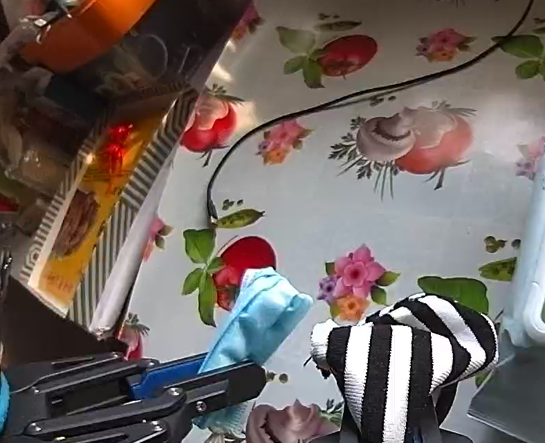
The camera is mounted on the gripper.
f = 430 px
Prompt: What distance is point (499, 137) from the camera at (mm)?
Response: Maybe 290 mm.

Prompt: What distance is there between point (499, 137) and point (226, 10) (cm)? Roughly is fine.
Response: It's about 47 cm.

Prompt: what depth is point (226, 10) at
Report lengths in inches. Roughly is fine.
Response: Estimated at 23 in.

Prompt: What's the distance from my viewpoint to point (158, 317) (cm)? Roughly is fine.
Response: It's about 40 cm away.

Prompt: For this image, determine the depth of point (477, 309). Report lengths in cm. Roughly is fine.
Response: I'd estimate 24 cm.

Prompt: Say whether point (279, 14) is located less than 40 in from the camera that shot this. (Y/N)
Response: Y.

